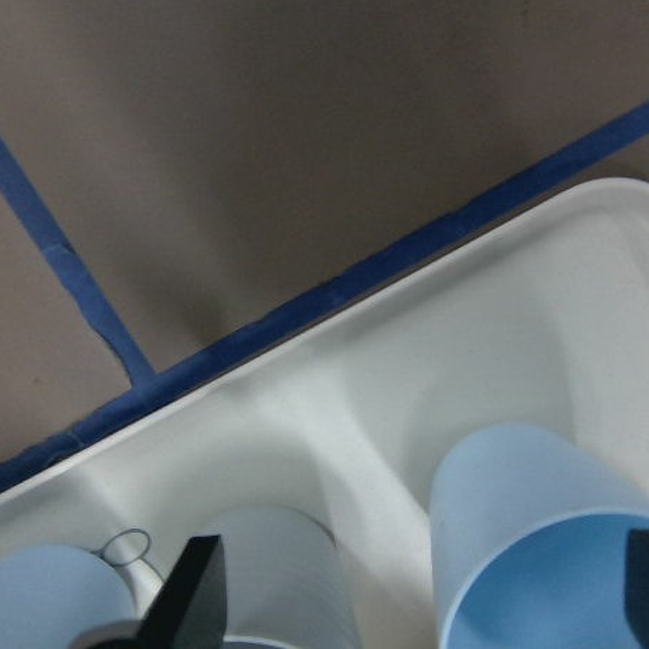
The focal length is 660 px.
The cup at pixel (533, 517): how far in front of the fingers, along the direction the hand points?
Answer:
1 centimeter
what's the side-to-side gap from the fingers to the cup at pixel (533, 517)
Answer:
Right 3 centimeters
